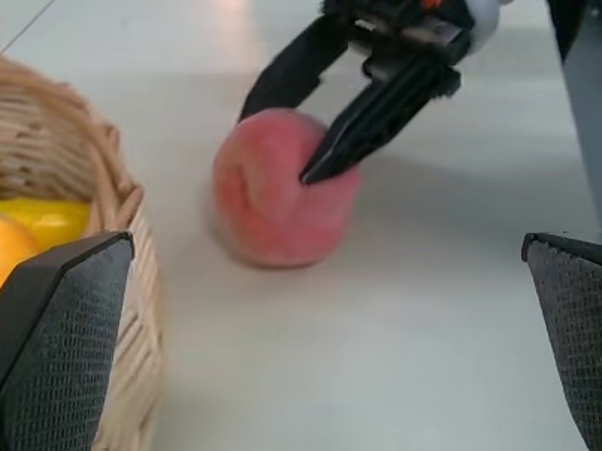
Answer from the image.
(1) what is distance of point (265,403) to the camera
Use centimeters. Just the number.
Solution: 22.6
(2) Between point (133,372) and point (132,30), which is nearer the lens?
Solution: point (133,372)
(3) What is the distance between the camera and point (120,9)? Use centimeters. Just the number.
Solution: 44.8
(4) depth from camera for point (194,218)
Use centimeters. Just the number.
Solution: 29.3
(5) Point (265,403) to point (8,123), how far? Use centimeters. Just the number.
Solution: 15.0
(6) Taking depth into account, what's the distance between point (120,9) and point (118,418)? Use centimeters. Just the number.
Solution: 35.9
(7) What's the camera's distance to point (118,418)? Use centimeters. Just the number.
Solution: 18.4
